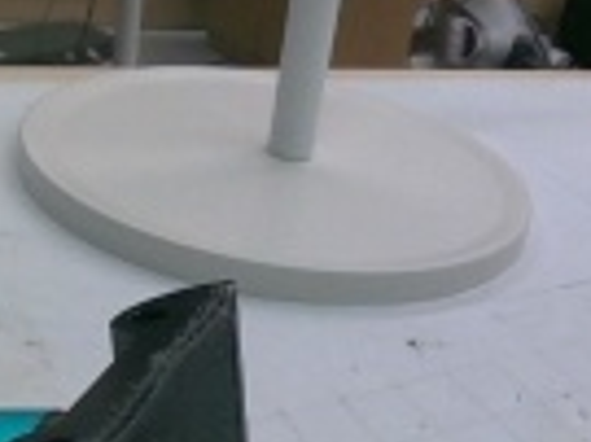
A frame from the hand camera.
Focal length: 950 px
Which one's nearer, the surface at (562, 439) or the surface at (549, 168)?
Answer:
the surface at (562, 439)
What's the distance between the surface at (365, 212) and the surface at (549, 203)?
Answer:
roughly 11.5 cm
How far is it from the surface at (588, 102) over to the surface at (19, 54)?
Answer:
roughly 191.6 cm
